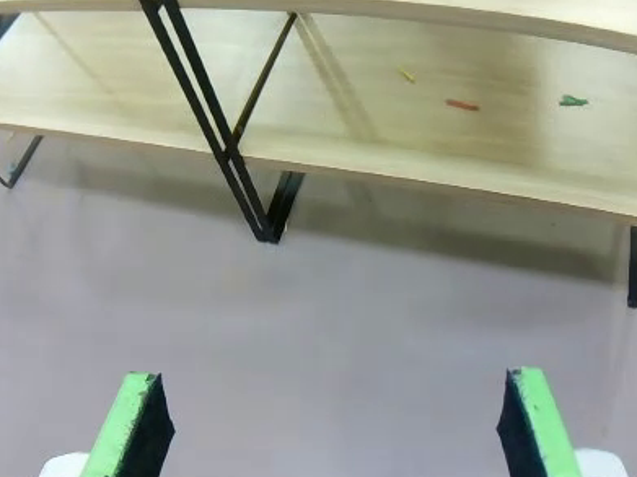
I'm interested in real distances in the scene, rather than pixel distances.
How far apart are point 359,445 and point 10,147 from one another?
2.171 ft

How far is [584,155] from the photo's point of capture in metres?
0.459

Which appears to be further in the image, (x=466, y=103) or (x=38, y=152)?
(x=38, y=152)

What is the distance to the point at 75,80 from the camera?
0.610m

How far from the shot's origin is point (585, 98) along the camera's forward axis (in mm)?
488

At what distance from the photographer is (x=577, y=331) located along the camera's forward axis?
0.549 meters

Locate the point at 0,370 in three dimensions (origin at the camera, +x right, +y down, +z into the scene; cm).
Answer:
(-38.2, 16.0, 62.8)

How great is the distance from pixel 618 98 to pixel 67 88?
0.571m

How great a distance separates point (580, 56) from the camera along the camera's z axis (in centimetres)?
51.4

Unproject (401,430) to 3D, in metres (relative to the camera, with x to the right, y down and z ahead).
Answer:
(0.078, 0.182, 0.534)

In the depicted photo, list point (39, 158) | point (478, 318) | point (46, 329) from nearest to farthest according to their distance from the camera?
point (478, 318)
point (46, 329)
point (39, 158)

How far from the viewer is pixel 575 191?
44.3 cm

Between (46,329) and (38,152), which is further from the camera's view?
(38,152)

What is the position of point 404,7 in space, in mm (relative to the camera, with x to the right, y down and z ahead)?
(50, -135, 323)

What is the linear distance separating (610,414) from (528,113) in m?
0.297

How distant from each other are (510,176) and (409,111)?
0.360 ft

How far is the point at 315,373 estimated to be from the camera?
57.4cm

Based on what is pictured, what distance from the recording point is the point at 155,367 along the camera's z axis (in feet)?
1.976

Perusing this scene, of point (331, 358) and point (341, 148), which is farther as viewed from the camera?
point (331, 358)

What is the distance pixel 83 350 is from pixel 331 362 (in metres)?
0.283

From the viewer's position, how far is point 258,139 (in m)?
0.521

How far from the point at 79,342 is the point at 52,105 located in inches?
10.60

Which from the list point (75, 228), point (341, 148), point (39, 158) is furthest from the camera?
point (39, 158)
